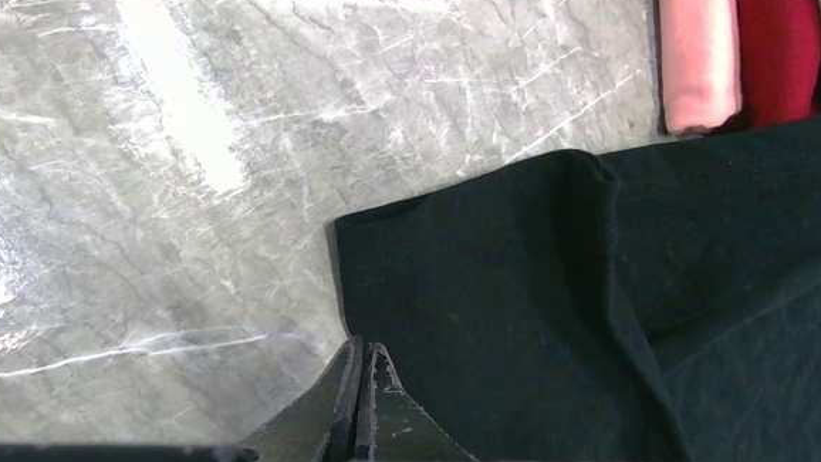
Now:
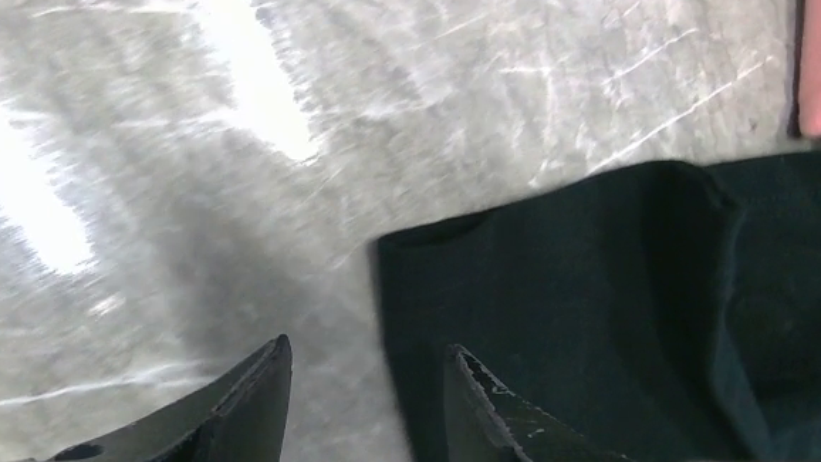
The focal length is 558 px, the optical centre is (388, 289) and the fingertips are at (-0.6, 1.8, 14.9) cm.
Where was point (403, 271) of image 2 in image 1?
[357, 248]
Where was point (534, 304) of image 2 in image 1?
[467, 273]
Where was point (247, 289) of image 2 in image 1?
[226, 266]
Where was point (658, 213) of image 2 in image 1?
[560, 194]
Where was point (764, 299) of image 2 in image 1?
[650, 263]
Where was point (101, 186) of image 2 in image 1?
[99, 179]
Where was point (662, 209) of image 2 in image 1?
[563, 190]
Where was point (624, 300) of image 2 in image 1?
[539, 268]
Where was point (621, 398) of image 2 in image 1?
[543, 352]
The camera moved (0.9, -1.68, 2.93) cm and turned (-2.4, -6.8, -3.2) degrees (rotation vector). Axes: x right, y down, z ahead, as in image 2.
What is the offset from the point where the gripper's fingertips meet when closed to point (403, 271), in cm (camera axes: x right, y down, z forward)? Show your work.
Same point in image 1: (357, 248)
Lens distortion: small
With the camera's turn undone = (357, 248) rotated by (2.4, 6.8, 3.2) degrees = (426, 225)
Parallax in y = 225 - 271 = -46 px
Pixels from centre = 225 - 289 = -64 px
Depth = (focal length * move down - pixels from centre * move ahead) / parallax = (558 * (-1.68) - (-64) * 2.93) / (-46) = (-937.44 - (-187.52)) / (-46) = -749.92 / (-46) = 16.3 cm
Right of the camera = (x - centre x) * depth / focal length = (403 - 388) * 16.3 / 558 = 0.4 cm
Down from the camera = (y - centre y) * depth / focal length = (271 - 289) * 16.3 / 558 = -0.5 cm
From the fingertips = (right, down, depth) - fingertips = (0.4, -0.5, 16.3) - (-0.6, 1.8, 14.9) = (1.0, -2.3, 1.4) cm
Would closing now pinch that exact spot? no
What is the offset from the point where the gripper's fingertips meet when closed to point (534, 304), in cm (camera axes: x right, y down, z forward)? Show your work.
Same point in image 1: (467, 273)
Lens distortion: small
With the camera's turn undone = (467, 273) rotated by (2.4, 6.8, 3.2) degrees = (538, 255)
Parallax in y = 255 - 304 = -49 px
Pixels from centre = 255 - 289 = -34 px
Depth = (focal length * move down - pixels from centre * move ahead) / parallax = (558 * (-1.68) - (-34) * 2.93) / (-49) = (-937.44 - (-99.62)) / (-49) = -837.82 / (-49) = 17.1 cm
Right of the camera = (x - centre x) * depth / focal length = (534 - 388) * 17.1 / 558 = 4.5 cm
Down from the camera = (y - centre y) * depth / focal length = (304 - 289) * 17.1 / 558 = 0.5 cm
From the fingertips = (right, down, depth) - fingertips = (4.5, 0.5, 17.1) - (-0.6, 1.8, 14.9) = (5.1, -1.3, 2.2) cm
Would closing now pinch that exact spot? no
